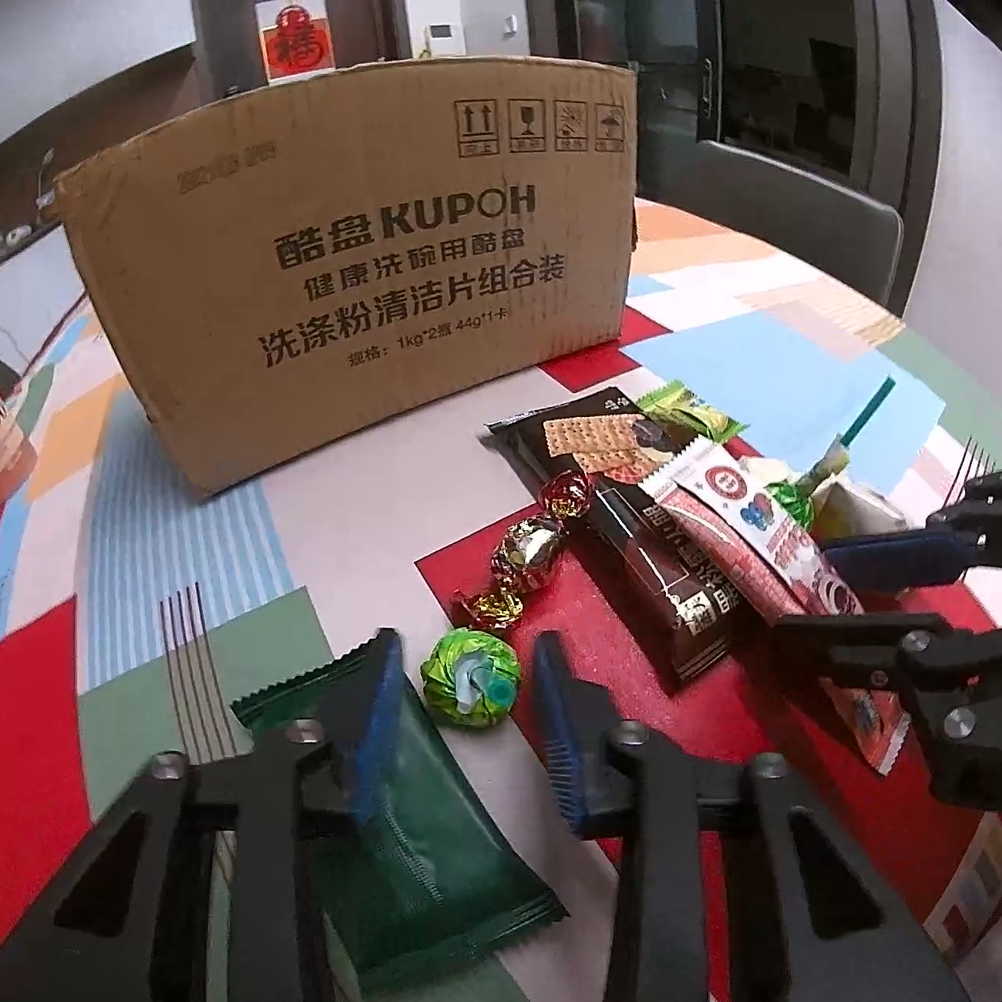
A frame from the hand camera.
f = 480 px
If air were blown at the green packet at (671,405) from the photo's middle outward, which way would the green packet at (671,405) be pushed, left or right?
Right
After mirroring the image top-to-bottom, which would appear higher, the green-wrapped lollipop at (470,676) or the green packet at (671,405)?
The green-wrapped lollipop
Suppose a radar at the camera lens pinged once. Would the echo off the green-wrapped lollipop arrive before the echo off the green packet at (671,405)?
Yes
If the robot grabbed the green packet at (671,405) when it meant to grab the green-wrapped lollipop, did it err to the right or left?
Right
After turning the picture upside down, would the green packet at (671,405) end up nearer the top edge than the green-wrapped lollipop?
No
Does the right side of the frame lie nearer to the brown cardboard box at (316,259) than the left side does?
No
